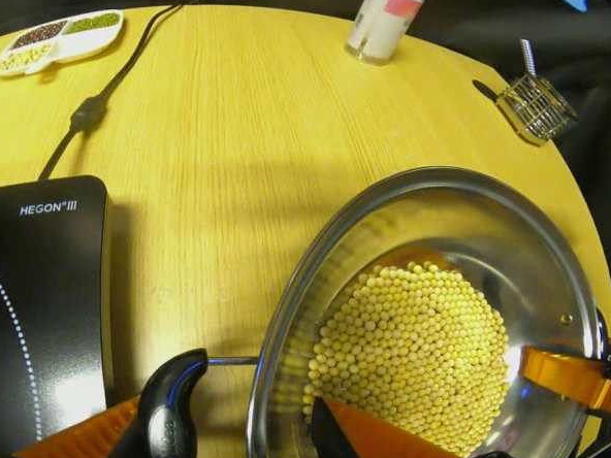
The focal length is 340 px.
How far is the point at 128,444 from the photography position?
7.7cm

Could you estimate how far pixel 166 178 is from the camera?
20.4 cm

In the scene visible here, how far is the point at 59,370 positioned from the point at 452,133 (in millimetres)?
400

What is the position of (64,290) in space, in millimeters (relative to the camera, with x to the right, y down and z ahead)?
(-101, 27, 111)

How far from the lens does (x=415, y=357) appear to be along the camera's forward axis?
18.0 cm

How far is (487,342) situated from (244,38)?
40.7 centimetres

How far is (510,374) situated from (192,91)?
363mm

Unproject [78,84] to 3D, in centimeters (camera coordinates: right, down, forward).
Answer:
(-19.8, -16.5, 22.8)

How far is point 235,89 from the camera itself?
267mm

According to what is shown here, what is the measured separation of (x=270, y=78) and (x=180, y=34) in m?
0.14

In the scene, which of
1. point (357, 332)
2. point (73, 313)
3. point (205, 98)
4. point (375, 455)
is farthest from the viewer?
point (205, 98)

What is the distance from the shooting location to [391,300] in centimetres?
19.2

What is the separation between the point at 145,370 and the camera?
0.14 metres

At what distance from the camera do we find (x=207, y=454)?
13.2 cm

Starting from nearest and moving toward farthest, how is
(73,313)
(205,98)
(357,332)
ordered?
(73,313), (357,332), (205,98)

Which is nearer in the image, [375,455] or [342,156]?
[375,455]

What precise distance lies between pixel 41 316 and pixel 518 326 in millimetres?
298

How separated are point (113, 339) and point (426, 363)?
0.612 feet

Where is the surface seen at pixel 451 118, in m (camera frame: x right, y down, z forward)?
(0.178, -0.151, 0.347)

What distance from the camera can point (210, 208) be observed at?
0.20 meters

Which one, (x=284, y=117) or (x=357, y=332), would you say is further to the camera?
(x=284, y=117)

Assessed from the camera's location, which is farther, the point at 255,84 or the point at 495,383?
the point at 255,84

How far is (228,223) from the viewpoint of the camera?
201 millimetres
